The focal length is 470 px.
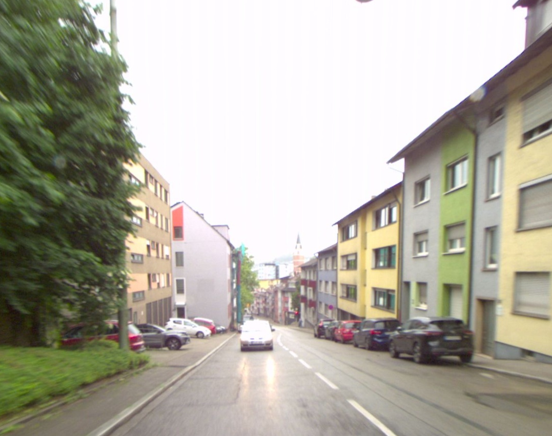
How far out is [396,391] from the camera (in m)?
9.96

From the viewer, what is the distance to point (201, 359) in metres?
18.6

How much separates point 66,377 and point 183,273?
47.1 m

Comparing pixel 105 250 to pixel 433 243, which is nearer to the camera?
pixel 105 250

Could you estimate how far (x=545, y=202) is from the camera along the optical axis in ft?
50.0

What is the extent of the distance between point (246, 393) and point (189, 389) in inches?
61.5

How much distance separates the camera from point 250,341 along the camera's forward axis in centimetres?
2337

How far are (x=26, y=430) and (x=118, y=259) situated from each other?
649 centimetres

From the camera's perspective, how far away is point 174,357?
1944cm

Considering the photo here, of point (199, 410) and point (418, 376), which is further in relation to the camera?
point (418, 376)

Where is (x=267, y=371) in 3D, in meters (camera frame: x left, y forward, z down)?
(0.28, 14.37, 4.90)

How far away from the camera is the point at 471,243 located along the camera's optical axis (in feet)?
63.9

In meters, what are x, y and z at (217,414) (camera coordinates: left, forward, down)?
(1.04, 7.57, 3.40)

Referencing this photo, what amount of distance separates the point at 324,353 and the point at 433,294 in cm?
630

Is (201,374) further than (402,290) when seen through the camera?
No

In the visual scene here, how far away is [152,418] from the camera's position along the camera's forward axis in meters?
7.35

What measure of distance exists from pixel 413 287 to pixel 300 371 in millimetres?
13670

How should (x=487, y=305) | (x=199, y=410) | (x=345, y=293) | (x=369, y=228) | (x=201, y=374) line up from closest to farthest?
(x=199, y=410)
(x=201, y=374)
(x=487, y=305)
(x=369, y=228)
(x=345, y=293)

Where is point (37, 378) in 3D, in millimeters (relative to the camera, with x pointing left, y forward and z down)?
(4036, 7244, 2669)

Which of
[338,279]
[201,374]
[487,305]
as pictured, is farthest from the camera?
[338,279]

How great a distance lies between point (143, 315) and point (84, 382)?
2579 cm

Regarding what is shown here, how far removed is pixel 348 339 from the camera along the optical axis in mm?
28911

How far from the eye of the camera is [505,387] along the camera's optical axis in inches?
434
